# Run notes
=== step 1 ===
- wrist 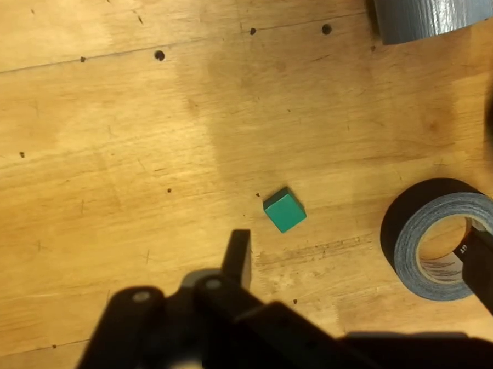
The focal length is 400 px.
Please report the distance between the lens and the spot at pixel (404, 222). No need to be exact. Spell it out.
Sixteen inches.
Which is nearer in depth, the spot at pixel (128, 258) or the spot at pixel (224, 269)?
The spot at pixel (224, 269).
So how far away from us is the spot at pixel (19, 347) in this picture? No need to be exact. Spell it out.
Nineteen inches.
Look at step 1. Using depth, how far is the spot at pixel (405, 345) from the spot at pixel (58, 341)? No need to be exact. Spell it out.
Twenty inches.
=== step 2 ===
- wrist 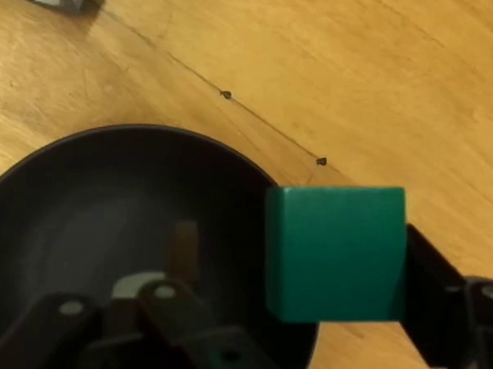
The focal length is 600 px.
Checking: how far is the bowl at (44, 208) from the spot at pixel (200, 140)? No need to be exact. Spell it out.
Four inches.
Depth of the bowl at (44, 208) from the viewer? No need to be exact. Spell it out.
Eleven inches.
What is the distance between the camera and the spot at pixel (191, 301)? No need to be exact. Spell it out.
Five inches.
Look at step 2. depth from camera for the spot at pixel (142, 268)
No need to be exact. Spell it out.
Thirteen inches.
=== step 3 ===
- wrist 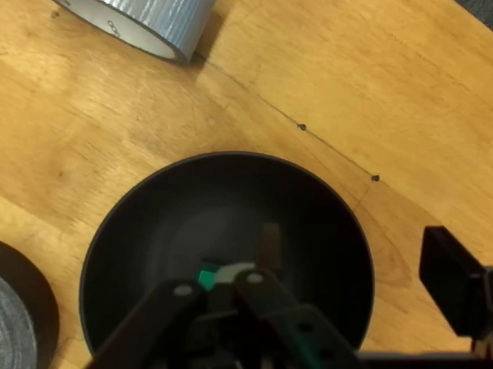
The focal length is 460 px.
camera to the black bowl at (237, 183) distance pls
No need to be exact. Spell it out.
Twelve inches.
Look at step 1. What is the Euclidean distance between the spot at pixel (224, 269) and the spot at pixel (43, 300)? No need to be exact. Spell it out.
Seventeen inches.
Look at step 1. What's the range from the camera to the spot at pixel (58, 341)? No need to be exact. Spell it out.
Nineteen inches.
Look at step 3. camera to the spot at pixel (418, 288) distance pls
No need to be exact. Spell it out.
Fourteen inches.
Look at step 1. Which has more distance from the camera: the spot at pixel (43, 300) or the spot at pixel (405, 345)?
The spot at pixel (43, 300).
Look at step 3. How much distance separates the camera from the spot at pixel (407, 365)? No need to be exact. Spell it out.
Four inches.
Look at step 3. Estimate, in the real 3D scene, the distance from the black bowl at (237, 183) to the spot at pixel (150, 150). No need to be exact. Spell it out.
Three inches.
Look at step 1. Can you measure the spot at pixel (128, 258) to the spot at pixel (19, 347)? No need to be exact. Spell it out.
Seven inches.
